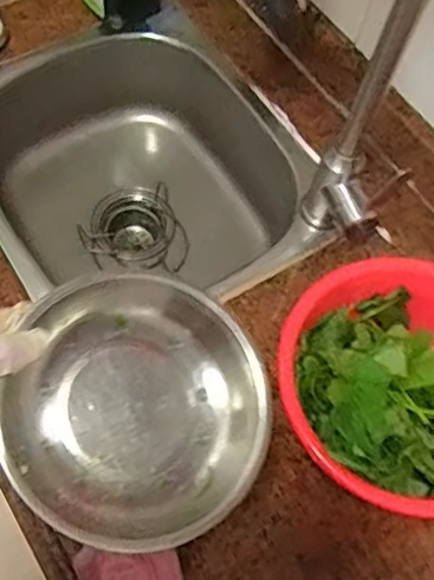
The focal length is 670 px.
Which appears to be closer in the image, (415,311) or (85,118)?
(415,311)

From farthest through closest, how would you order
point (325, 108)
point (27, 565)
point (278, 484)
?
point (27, 565)
point (325, 108)
point (278, 484)

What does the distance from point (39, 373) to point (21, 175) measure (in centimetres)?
50.5

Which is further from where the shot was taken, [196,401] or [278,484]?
[278,484]

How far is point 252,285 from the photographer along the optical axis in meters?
0.707

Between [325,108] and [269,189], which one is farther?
[269,189]

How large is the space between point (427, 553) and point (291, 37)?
0.575 metres

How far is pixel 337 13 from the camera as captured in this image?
782 millimetres

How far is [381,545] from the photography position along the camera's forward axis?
1.932 ft

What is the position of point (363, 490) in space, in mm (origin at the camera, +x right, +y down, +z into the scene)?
(118, 162, 553)

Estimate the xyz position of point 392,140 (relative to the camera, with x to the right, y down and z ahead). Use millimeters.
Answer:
(194, -167, 772)

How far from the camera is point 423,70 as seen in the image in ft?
2.397

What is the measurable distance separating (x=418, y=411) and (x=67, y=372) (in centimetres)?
30.0

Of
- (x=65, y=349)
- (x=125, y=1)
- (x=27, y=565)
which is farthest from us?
(x=27, y=565)

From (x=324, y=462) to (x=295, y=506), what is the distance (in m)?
0.059

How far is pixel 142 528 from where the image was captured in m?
0.438

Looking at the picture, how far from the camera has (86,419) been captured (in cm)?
46.5

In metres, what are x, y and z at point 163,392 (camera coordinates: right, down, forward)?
(-0.039, 0.074, 0.487)

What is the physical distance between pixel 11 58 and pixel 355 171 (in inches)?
17.75

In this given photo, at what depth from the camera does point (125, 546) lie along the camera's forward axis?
0.424 m

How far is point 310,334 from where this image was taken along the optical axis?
63.2 cm

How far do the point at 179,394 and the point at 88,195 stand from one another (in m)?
0.556

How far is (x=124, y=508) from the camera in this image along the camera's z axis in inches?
17.62
